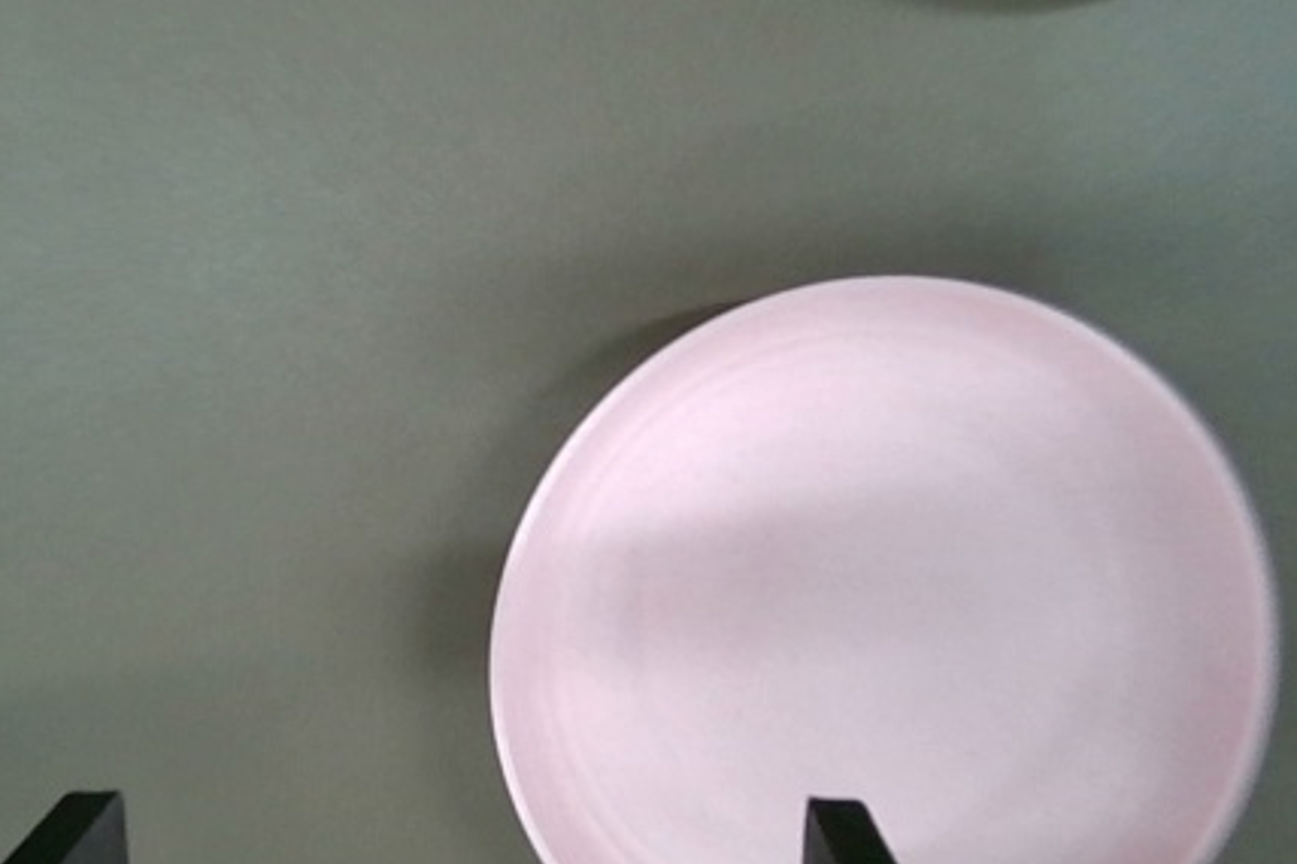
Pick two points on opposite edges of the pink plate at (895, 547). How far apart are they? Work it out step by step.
True size ≈ 20.2 cm
Opposite edges: (494, 727), (1266, 567)
Apparent size = √((1266 - 494)² + (727 - 567)²) = 788 px
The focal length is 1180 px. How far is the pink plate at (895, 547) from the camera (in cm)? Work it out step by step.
Depth = focal length × true size / apparent size = 1180 × 20.2 / 788 = 30.2 cm
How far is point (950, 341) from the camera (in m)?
0.30
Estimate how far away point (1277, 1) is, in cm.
30.4
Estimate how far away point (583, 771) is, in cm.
31.7
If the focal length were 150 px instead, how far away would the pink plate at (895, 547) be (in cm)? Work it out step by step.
Depth = focal length × true size / apparent size = 150 × 20.2 / 788 = 3.8 cm
